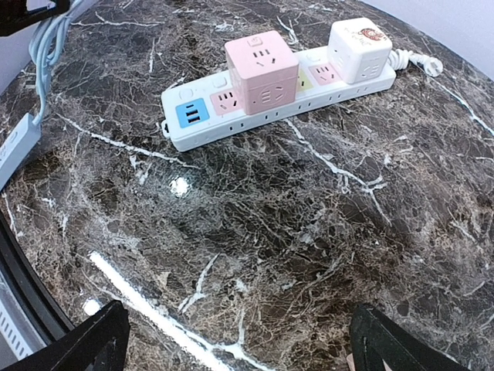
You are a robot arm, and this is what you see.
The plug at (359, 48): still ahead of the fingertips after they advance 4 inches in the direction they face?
yes
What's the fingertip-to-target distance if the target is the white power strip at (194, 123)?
9.0 inches
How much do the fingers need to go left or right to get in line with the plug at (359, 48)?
right: 4.9 inches
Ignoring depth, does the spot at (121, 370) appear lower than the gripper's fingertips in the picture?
yes
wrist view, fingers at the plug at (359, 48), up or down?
up
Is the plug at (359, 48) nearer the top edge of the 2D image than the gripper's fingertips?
yes
